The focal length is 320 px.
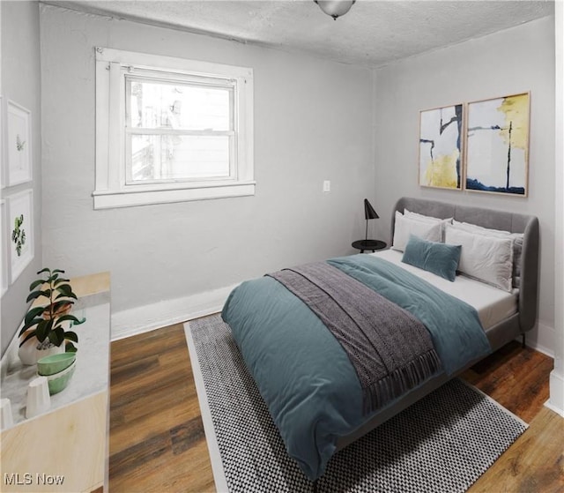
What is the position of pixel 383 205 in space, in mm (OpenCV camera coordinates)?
(1241, -505, 3883)

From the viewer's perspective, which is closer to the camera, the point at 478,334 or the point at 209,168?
the point at 478,334

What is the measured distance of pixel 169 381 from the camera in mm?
2193

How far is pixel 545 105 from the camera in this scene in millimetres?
2361

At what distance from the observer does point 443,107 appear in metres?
3.04

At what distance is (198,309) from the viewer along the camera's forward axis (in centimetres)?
309

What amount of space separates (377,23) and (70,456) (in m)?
3.18

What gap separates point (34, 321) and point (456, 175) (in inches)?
131

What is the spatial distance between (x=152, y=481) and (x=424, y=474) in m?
1.29

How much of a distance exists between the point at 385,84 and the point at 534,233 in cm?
228

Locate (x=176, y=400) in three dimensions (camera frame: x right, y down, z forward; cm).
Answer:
(-67, 98, 201)

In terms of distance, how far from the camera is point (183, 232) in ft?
9.60

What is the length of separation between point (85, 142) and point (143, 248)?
923mm

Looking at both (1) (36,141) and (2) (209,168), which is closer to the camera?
(1) (36,141)

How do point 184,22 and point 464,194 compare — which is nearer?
point 184,22

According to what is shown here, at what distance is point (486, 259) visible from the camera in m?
2.44

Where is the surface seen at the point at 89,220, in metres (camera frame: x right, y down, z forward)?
(-1.52, -0.21, 2.51)

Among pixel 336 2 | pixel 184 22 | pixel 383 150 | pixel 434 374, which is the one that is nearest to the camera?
pixel 434 374

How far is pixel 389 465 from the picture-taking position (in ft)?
5.17

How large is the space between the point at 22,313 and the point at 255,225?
1995 millimetres

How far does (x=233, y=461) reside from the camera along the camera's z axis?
5.24 ft

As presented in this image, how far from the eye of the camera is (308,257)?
12.1 feet

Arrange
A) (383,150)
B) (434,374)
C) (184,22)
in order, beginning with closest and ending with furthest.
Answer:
(434,374)
(184,22)
(383,150)
